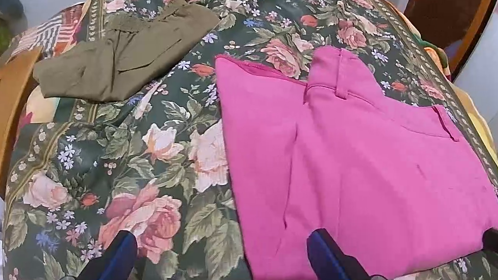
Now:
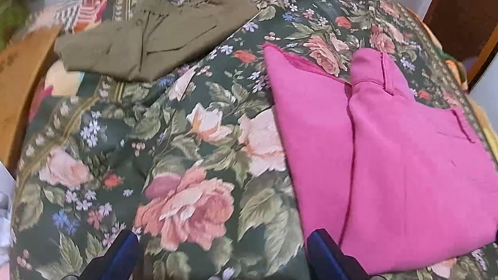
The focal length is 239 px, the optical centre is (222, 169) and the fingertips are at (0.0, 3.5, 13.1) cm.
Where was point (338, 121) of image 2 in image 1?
[284, 130]
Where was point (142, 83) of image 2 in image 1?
[115, 103]
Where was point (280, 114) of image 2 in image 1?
[226, 127]
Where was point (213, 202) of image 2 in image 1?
[163, 218]
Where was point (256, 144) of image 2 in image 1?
[203, 159]
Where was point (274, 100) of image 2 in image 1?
[222, 114]
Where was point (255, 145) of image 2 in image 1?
[202, 161]
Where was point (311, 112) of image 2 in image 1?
[256, 123]
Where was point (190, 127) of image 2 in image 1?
[145, 148]
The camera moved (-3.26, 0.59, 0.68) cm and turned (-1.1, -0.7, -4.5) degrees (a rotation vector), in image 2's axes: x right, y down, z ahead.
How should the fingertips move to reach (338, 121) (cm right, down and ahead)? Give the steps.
In image 1: (284, 130)
Lens distortion: too large to triangulate
Depth ~ 13.7 cm
Right of the camera ~ 7.3 cm
Down from the camera ~ -3.1 cm
From the fingertips = (right, down, depth) - fingertips = (7.3, -3.1, 13.7) - (0.0, 3.5, 13.1) = (7.3, -6.6, 0.6) cm
Between the fingers? no
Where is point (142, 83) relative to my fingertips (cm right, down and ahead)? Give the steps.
In image 1: (115, 103)
Lens distortion: too large to triangulate
Depth ~ 30.5 cm
Right of the camera ~ -11.1 cm
Down from the camera ~ -12.0 cm
From the fingertips = (right, down, depth) - fingertips = (-11.1, -12.0, 30.5) - (0.0, 3.5, 13.1) = (-11.1, -15.5, 17.4) cm
Between the fingers? no
